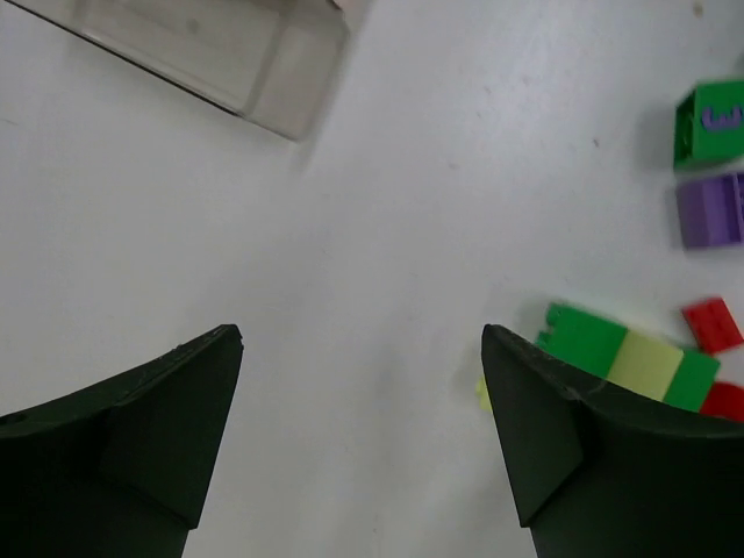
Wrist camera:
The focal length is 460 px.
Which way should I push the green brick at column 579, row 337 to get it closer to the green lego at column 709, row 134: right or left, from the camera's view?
right
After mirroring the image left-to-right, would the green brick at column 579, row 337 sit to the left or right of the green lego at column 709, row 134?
right
